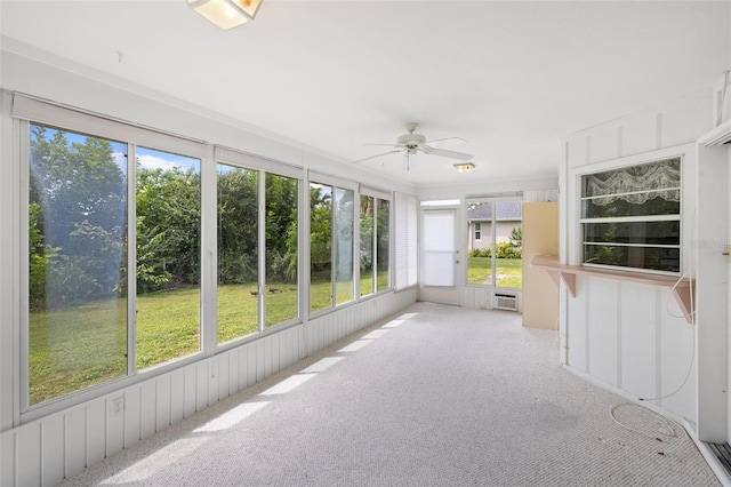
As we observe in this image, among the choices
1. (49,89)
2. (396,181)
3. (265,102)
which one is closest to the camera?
(49,89)

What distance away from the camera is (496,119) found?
305cm

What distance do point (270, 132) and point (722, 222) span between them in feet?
11.9

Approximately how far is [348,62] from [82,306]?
2288 mm

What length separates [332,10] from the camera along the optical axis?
1.57 meters

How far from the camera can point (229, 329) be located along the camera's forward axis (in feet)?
10.5

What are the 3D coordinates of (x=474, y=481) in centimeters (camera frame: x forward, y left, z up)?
(197, -63, -138)

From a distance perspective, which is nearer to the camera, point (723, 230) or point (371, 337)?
point (723, 230)

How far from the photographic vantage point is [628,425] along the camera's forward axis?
2.55 metres

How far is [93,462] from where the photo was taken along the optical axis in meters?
2.14

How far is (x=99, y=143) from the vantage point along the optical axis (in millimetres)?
2273

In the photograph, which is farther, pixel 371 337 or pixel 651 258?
pixel 371 337

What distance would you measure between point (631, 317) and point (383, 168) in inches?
142

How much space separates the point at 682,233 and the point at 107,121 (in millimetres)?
4198

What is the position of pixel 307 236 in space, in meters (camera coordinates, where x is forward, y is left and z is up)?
(4.07, 0.69, 0.09)

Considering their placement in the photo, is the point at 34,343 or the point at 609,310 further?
the point at 609,310

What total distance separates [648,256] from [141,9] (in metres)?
3.83

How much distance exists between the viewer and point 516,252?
6.40m

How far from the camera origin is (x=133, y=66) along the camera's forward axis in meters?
2.08

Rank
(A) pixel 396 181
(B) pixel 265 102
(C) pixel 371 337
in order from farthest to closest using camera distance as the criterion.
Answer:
1. (A) pixel 396 181
2. (C) pixel 371 337
3. (B) pixel 265 102

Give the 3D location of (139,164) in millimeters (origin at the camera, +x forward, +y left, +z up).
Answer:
(2500, 1658, 583)

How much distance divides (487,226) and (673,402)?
409cm

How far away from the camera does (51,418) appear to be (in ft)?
6.46
